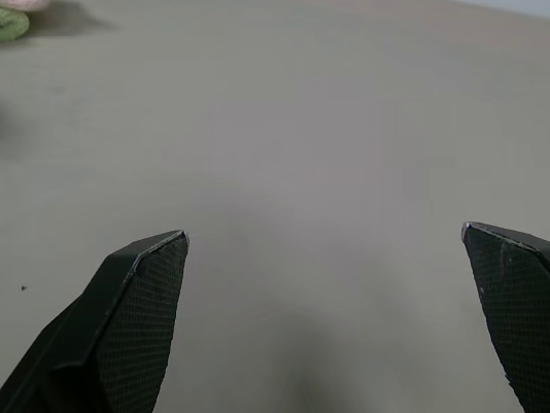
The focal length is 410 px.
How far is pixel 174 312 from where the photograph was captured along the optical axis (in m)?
0.09

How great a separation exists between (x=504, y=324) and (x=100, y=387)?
77mm

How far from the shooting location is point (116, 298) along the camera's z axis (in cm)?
6.6

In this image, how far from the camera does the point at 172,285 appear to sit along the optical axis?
0.09 meters

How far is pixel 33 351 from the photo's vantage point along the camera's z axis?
6.0cm

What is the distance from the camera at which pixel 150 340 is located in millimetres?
78

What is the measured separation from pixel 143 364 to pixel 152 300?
0.01 metres

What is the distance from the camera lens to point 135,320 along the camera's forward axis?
71 mm

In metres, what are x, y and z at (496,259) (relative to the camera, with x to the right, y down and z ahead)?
(0.048, 0.011, 0.085)

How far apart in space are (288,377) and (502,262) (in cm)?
7.3

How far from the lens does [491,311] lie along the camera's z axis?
0.09m

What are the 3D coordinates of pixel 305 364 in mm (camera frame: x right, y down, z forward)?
(10, 50, 128)

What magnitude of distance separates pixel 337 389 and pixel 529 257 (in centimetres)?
7.4

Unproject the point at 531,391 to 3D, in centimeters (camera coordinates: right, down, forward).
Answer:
(4.8, 3.4, 7.2)

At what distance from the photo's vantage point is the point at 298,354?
5.09 inches

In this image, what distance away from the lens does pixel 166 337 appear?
0.283ft

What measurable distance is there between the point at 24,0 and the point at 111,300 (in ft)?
1.32
